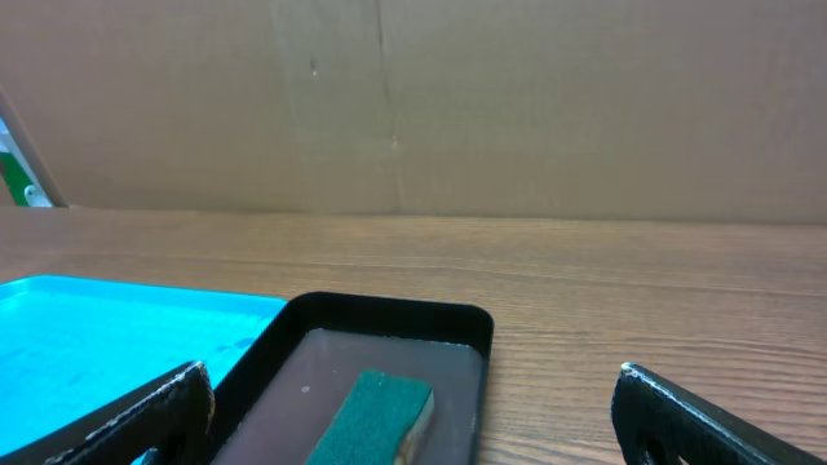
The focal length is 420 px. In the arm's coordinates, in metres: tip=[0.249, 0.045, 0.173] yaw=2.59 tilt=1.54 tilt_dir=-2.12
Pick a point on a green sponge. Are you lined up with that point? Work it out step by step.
Green sponge: at (375, 432)
Going straight down, the gripper lands: below the picture
Offset right in the picture ≈ -0.032 m
Offset up in the picture ≈ 0.109 m
Picture right, in the arm's axes = (cos(yaw), sin(yaw)) = (cos(2.59), sin(2.59)) = (-0.852, 0.524)
Picture up, in the arm's axes = (-sin(yaw), cos(yaw)) = (-0.524, -0.852)
Move = offset right × picture right + offset up × picture up = -0.032 × (-0.852, 0.524) + 0.109 × (-0.524, -0.852) = (-0.030, -0.110) m
New position = tip + move = (0.249, 0.045) + (-0.030, -0.110) = (0.219, -0.065) m
Distance to move = √((-0.030)² + (-0.110)²) = 0.114 m
Lined up (within 0.02 m)? 0.114 ≥ 0.02, so no
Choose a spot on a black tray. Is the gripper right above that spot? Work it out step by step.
Black tray: at (434, 322)
Going straight down, the gripper lands: below the picture
Offset right in the picture ≈ 0.011 m
Offset up in the picture ≈ 0.229 m
Picture right, in the arm's axes = (cos(yaw), sin(yaw)) = (cos(2.59), sin(2.59)) = (-0.852, 0.524)
Picture up, in the arm's axes = (-sin(yaw), cos(yaw)) = (-0.524, -0.852)
Move = offset right × picture right + offset up × picture up = 0.011 × (-0.852, 0.524) + 0.229 × (-0.524, -0.852) = (-0.129, -0.189) m
New position = tip + move = (0.249, 0.045) + (-0.129, -0.189) = (0.120, -0.144) m
Distance to move = √((-0.129)² + (-0.189)²) = 0.229 m
Lined up (within 0.02 m)? 0.229 ≥ 0.02, so no
